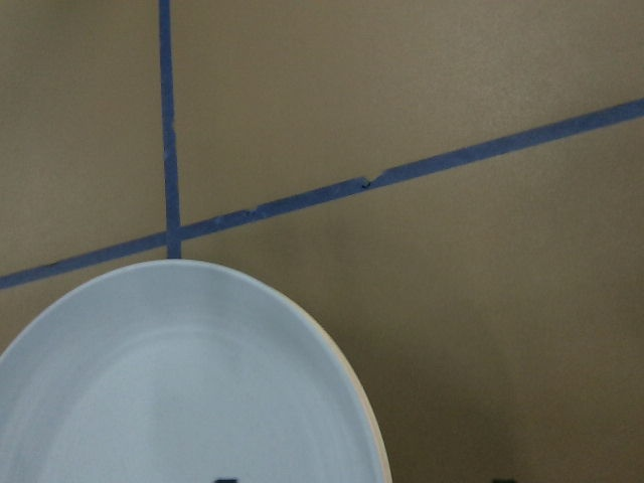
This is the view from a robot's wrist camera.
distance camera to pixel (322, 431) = 21.4 cm.
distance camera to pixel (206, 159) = 30.8 cm.
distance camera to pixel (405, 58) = 28.8 cm.
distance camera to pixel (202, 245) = 28.7 cm.
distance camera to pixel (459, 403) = 22.1 cm.
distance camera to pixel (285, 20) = 32.6 cm.
